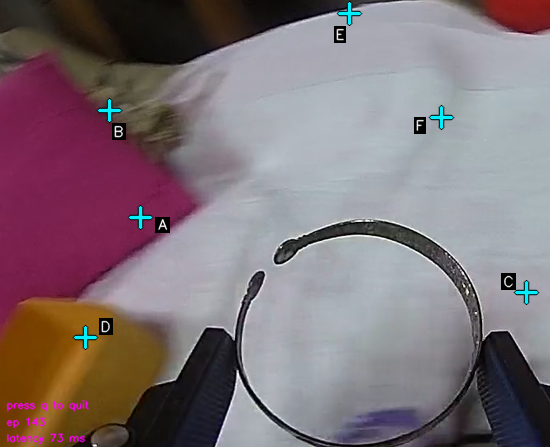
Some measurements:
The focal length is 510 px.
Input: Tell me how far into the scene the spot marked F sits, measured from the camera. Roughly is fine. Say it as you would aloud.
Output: forty-eight centimetres
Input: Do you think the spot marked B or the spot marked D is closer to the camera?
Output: the spot marked D
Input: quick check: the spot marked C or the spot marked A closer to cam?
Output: the spot marked C
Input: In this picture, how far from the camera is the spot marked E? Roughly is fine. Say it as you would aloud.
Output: sixty-nine centimetres
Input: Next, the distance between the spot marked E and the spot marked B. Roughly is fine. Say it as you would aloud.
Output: forty centimetres
